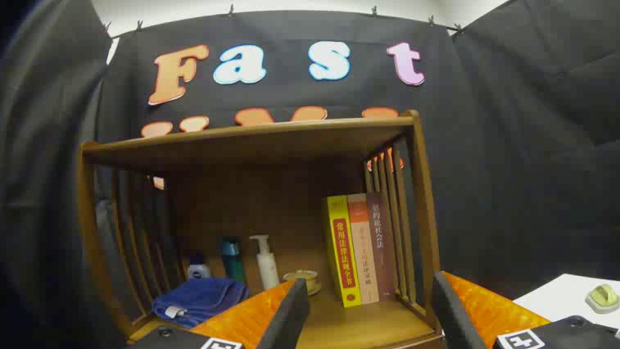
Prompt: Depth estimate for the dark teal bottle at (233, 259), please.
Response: Roughly 63.5 cm from the viewpoint.

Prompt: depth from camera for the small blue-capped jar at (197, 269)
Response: 61.8 cm, roughly.

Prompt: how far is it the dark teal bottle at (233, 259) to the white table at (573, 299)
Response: approx 91.5 cm

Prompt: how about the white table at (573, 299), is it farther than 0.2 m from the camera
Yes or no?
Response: Yes

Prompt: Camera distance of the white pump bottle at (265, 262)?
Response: Somewhere near 61.8 cm.

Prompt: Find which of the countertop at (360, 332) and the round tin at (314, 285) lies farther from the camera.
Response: The more distant is the round tin.

